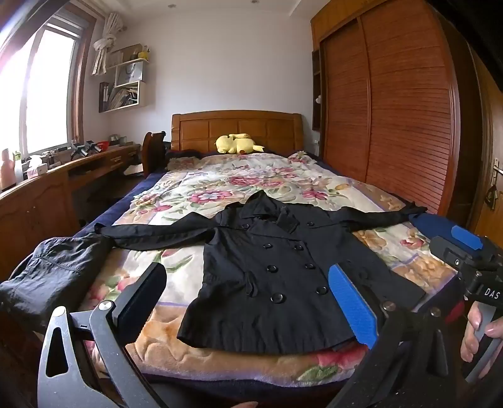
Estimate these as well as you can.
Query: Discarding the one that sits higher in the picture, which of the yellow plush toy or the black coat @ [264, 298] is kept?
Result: the black coat
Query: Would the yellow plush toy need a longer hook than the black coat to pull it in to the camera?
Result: yes
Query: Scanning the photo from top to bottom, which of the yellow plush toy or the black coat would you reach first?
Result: the yellow plush toy
